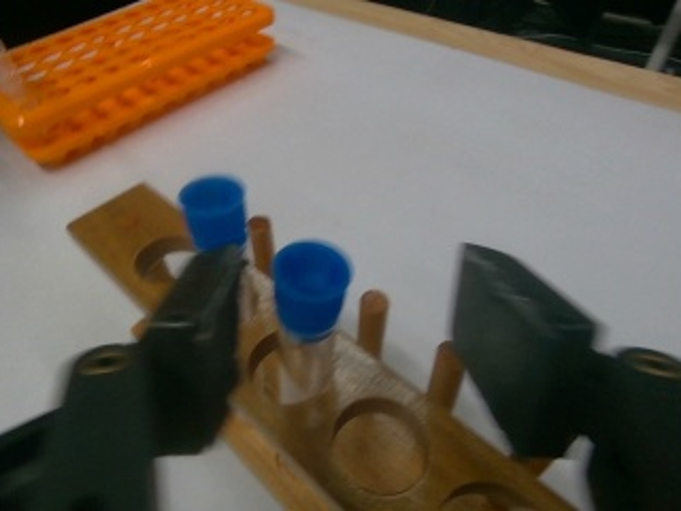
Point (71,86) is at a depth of 32.2 cm.
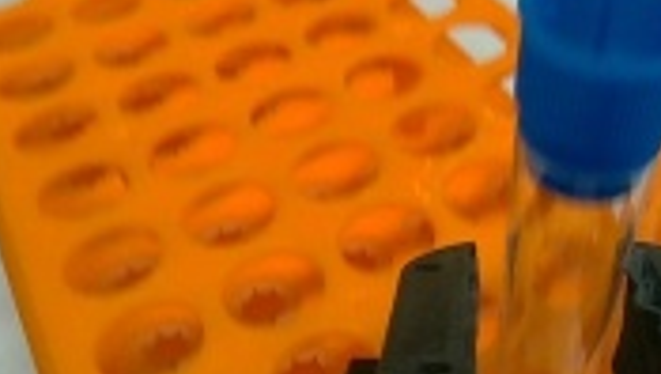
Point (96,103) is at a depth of 19.8 cm.
